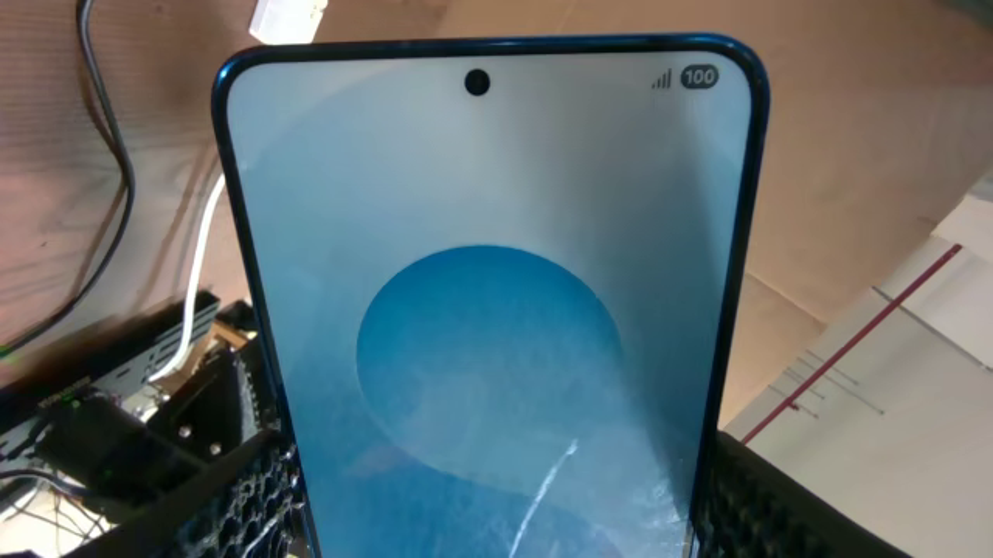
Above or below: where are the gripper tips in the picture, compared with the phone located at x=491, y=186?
below
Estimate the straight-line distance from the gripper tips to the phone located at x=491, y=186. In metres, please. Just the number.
0.052
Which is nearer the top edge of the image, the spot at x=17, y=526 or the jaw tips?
the jaw tips
